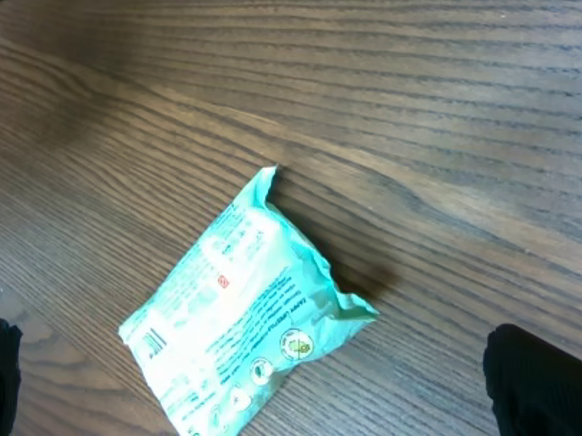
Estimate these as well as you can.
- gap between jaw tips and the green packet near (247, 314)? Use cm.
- 8.8 centimetres
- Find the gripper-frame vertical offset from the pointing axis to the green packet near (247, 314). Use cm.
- down by 5.3 centimetres
